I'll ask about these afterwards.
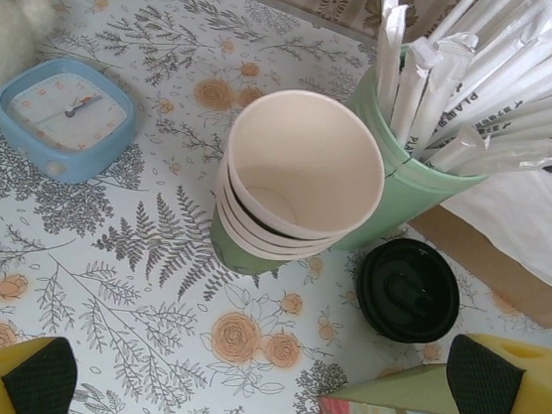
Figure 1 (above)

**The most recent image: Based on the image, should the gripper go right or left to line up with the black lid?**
Right

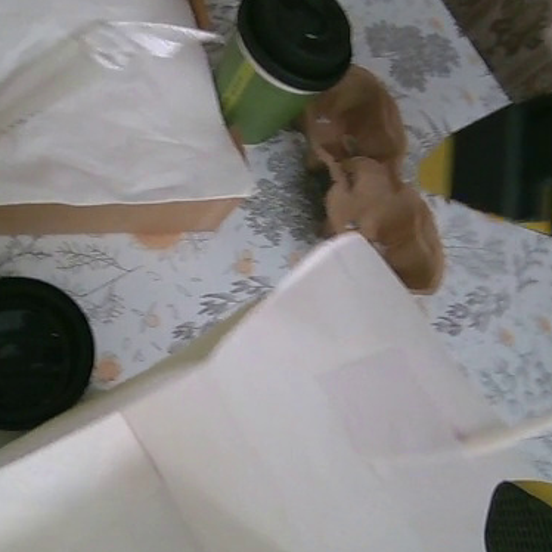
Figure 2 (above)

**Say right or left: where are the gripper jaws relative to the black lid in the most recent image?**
Right

